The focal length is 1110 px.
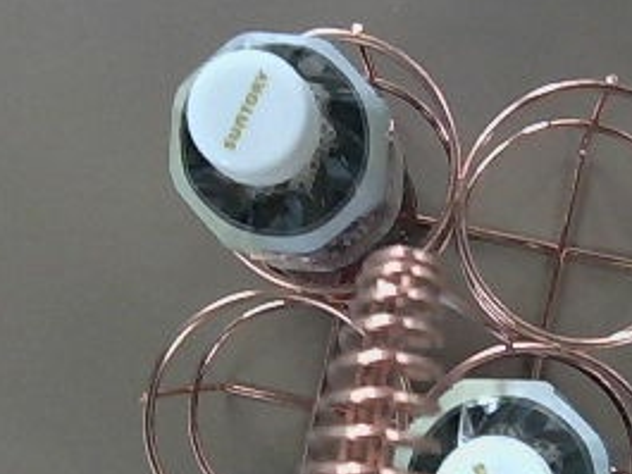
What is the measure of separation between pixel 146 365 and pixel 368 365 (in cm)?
23.6

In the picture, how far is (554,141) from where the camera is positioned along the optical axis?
1.561 ft

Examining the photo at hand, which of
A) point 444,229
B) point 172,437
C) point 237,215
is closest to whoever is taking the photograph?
point 237,215

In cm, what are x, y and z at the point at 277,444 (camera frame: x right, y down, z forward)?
(-1.6, 8.9, 47.5)

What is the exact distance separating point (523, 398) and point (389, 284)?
56 mm

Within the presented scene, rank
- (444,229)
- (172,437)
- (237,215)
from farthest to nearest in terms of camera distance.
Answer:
1. (172,437)
2. (444,229)
3. (237,215)

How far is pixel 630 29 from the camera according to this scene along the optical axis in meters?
0.477

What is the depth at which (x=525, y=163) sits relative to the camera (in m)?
0.476

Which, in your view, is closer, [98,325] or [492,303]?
[492,303]

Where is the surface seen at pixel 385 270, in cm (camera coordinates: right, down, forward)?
(1.7, 0.8, 26.9)

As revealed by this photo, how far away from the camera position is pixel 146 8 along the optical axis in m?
0.505

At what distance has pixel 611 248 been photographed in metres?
0.467

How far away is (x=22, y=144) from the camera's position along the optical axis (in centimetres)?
50.4

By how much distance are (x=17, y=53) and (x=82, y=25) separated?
0.031 m

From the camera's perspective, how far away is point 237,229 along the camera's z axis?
30.6cm

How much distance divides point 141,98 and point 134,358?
11.4cm

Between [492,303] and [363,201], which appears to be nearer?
[363,201]

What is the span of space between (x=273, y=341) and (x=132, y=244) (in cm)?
7.5

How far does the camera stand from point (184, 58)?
500 millimetres

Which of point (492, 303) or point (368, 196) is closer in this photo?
point (368, 196)

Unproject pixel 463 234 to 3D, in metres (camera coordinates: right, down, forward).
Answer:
(0.062, -0.001, 0.464)

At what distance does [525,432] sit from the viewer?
28.2cm

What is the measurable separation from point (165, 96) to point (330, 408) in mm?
258
